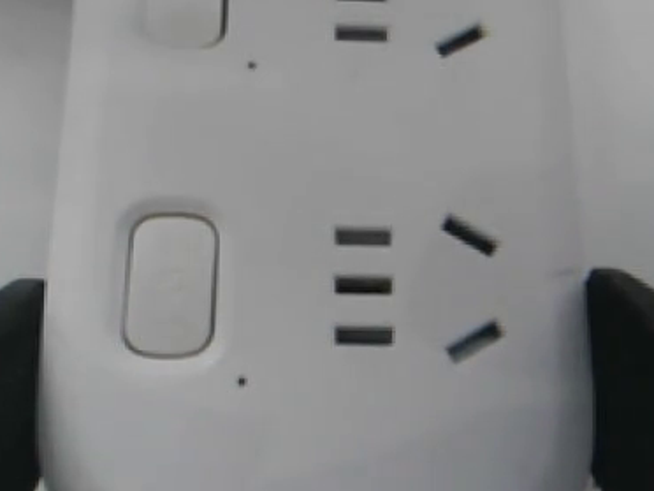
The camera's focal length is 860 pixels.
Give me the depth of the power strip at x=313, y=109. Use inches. About 4.4 inches from the camera.
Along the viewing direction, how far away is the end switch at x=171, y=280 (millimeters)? Around 108 millimeters.
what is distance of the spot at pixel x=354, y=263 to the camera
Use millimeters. 110 millimeters, roughly.
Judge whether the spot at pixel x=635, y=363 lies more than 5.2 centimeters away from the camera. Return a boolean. true
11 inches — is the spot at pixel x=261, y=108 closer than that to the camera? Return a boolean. true
